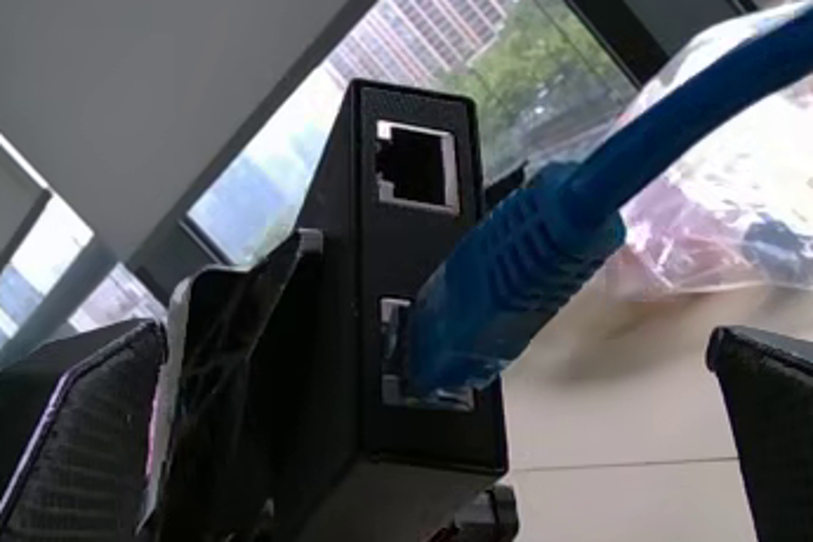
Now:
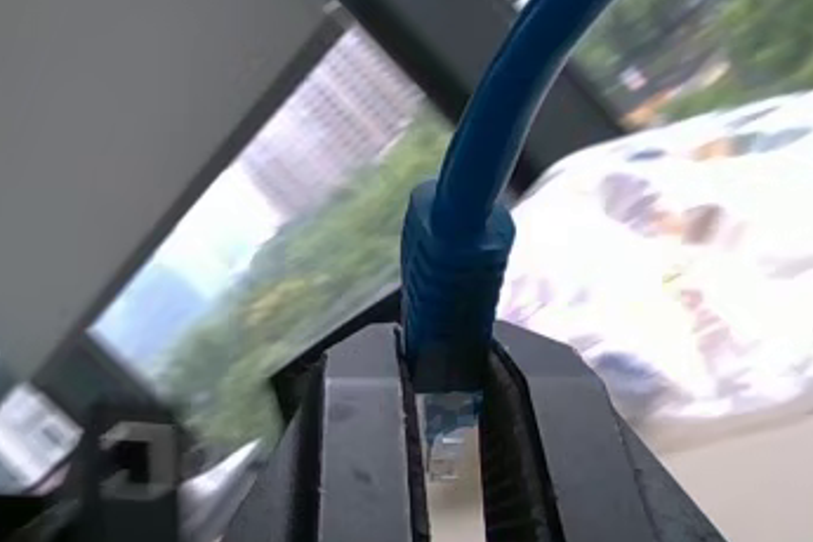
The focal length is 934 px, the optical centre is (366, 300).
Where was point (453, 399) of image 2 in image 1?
on the gripper
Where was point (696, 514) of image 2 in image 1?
on the gripper
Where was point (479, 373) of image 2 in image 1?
on the gripper
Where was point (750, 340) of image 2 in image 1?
out of view
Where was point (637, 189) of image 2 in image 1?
hidden
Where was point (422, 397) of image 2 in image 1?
on the gripper
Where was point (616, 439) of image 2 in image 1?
on the gripper
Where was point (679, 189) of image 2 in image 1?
out of view
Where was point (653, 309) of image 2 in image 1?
out of view
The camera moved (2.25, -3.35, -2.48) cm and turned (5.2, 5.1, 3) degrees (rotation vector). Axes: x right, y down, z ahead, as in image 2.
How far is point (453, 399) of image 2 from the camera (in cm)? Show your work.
In image 1: it moves with the camera, so can't triangulate
Depth by eye ≈ 10.0 cm
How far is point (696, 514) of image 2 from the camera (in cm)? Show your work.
In image 1: it moves with the camera, so can't triangulate
Depth by eye ≈ 6.9 cm
